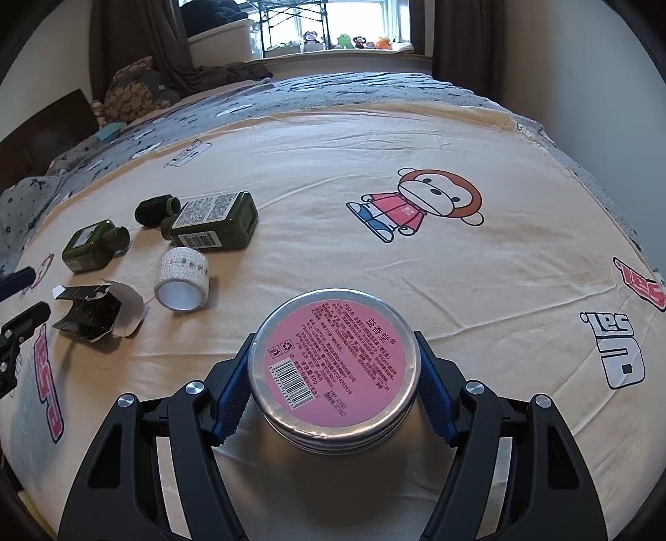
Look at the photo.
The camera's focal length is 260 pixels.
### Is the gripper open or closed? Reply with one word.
Open

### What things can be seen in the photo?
Round tin, green bottles, tape roll, torn box, bed, curtains, window, gripper.

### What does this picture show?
A robot gripper holds a round tin with a pink label over a bed covered by a cream sheet with cartoon prints, with small dark green bottles and a roll of tape nearby.

### How far is point <517, 152> beyond point <463, 186> as seen from the camera? (in inches) Number only.
1.9

### Please report the distance between the lens and point <340, 219>. (in inches) Number only.
7.3

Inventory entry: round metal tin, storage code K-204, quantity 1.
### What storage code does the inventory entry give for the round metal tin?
The storage code is K-204.

### Along the viewing direction, how far away is the pink printed label at <333, 366>? (in inches) Number only.
3.4

